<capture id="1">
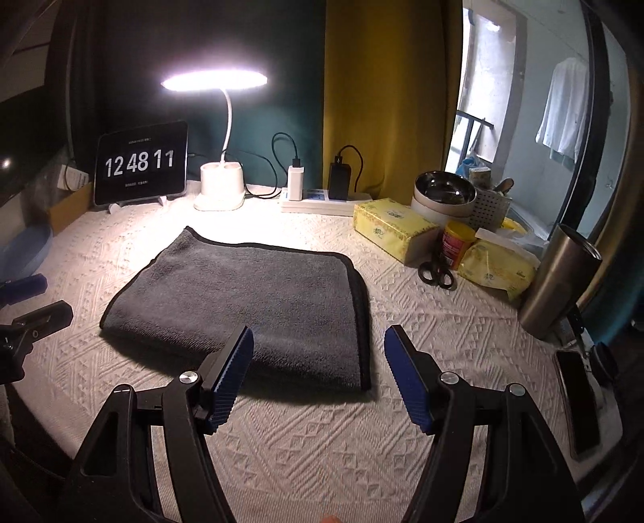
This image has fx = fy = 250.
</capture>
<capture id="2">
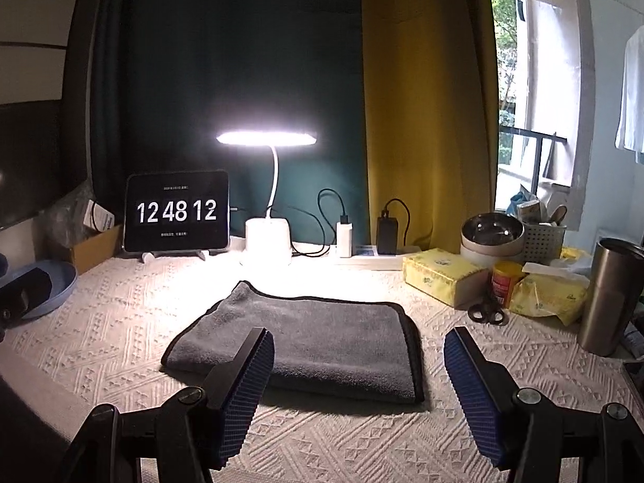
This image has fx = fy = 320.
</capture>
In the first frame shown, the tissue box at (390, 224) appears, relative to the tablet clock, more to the right.
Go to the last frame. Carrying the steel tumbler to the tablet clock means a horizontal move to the left in the frame.
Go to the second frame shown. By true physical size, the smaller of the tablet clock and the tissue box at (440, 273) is the tissue box.
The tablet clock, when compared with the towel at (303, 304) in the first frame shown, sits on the left.
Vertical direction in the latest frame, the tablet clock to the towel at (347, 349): down.
